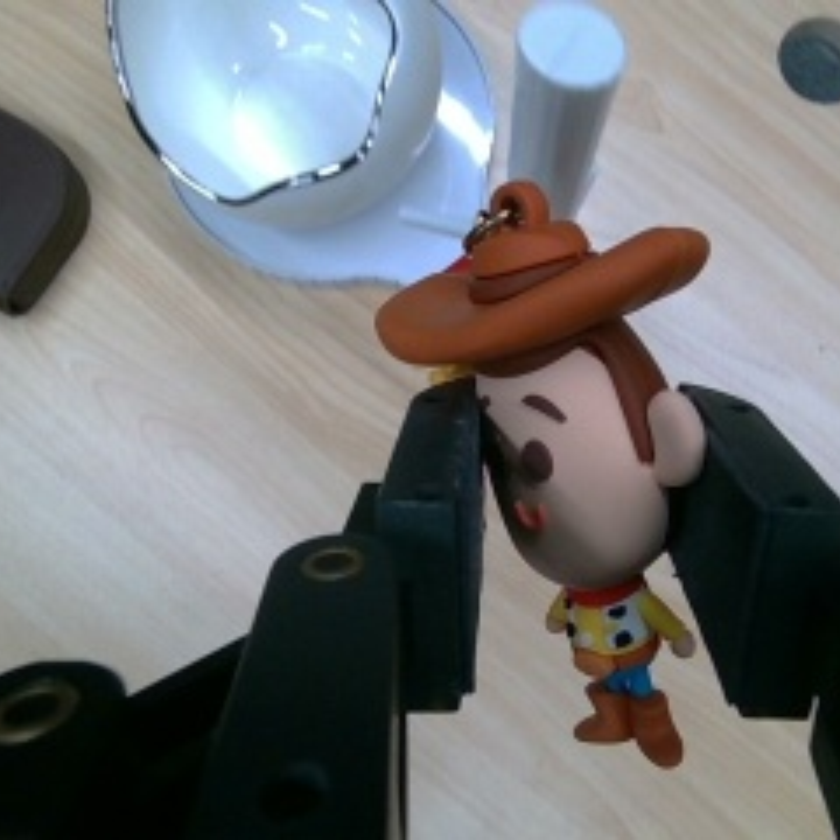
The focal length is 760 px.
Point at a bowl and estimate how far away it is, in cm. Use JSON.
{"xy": [278, 89], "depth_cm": 37.7}
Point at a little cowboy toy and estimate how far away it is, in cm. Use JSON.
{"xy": [593, 432], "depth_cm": 9.7}
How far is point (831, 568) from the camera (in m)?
0.08
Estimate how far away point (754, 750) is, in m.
0.38
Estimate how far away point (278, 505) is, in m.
0.38
